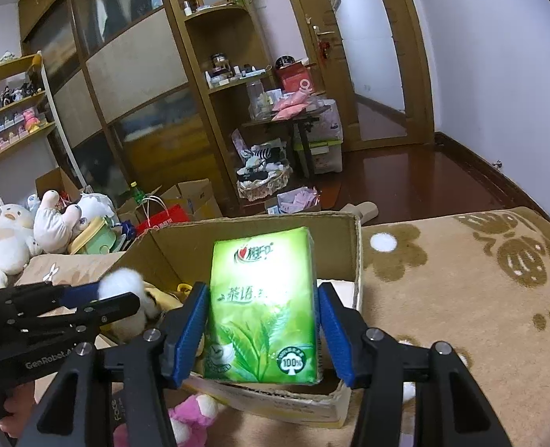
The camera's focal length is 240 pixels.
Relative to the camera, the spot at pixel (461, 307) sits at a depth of 18.2 cm.
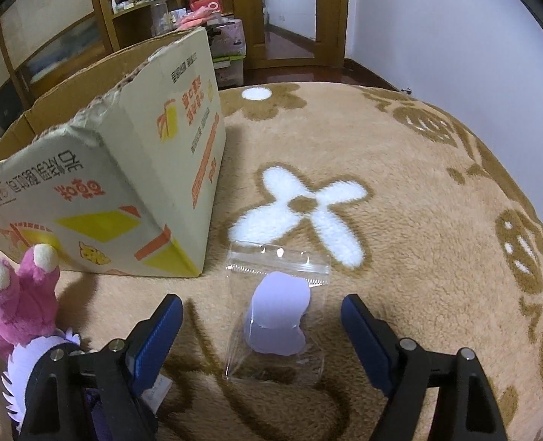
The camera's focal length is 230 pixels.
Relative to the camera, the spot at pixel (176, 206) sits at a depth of 9.6 cm.
